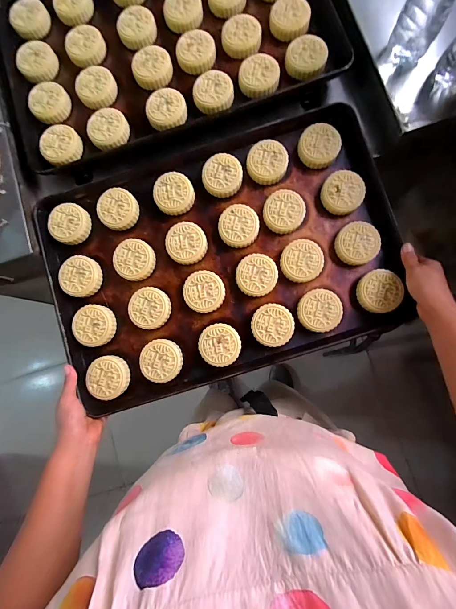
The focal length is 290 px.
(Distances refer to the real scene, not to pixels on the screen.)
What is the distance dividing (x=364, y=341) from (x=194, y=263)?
2.141ft

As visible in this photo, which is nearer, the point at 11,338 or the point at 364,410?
the point at 364,410

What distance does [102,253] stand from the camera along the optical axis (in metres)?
0.54

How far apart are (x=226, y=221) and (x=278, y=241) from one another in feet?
0.33

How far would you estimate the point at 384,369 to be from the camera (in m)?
1.29

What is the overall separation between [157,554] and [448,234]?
3.819 ft

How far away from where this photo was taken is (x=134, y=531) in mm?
231

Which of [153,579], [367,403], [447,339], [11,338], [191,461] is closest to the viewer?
[153,579]

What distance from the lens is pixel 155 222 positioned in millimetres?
542

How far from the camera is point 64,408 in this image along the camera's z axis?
0.44 meters

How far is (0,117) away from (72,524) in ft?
2.23

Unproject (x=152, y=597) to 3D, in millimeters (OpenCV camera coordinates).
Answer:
(-48, 186, 187)

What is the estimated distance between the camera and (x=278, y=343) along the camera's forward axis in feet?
1.61

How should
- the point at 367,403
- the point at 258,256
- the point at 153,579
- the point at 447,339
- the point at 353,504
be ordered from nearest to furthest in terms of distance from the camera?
the point at 153,579
the point at 353,504
the point at 447,339
the point at 258,256
the point at 367,403

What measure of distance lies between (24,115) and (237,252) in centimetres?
47.0

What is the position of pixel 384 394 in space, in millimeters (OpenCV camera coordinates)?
(693, 398, 1298)

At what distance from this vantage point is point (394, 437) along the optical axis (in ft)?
4.19

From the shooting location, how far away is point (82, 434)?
43.6cm

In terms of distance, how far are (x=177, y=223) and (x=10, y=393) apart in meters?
1.71

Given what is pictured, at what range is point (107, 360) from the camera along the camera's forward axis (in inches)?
19.56

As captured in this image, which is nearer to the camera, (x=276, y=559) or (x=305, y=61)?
(x=276, y=559)

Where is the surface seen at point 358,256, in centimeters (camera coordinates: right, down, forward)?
(22.2, -8.1, 49.9)

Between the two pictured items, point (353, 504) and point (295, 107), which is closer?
point (353, 504)
